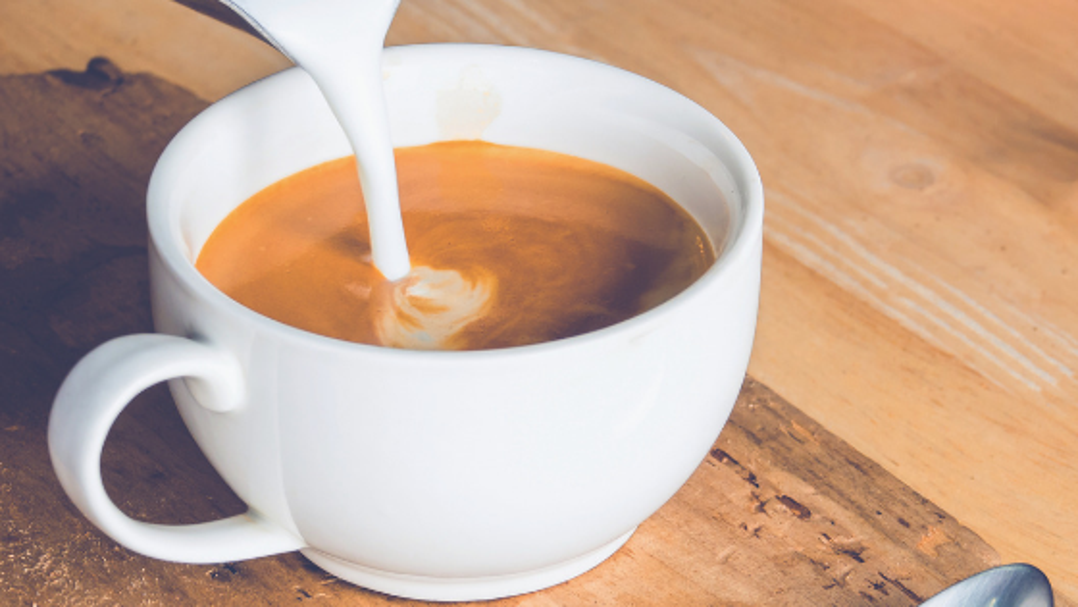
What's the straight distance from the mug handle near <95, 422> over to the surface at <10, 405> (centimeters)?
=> 7.8 cm
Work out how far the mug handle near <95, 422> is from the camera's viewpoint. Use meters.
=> 0.272 m
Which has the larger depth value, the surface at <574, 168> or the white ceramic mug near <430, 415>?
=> The surface at <574, 168>
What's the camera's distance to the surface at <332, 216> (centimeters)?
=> 35.4 cm
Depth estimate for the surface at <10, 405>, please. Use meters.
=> 0.342 m
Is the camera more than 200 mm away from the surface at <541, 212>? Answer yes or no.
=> Yes
